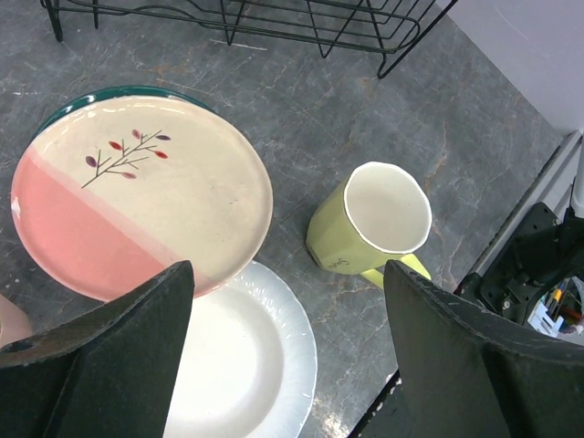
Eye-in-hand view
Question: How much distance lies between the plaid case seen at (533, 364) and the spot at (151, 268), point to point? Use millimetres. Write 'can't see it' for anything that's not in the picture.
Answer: can't see it

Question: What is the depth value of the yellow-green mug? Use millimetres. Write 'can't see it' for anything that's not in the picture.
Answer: 369 mm.

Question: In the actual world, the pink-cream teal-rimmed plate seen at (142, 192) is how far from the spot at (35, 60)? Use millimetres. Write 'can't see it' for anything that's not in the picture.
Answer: 186 mm.

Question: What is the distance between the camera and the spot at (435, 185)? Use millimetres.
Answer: 504 mm.

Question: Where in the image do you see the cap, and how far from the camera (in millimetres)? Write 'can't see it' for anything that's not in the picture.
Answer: can't see it

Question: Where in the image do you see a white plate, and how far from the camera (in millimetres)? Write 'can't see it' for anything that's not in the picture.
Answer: (243, 357), 342 mm

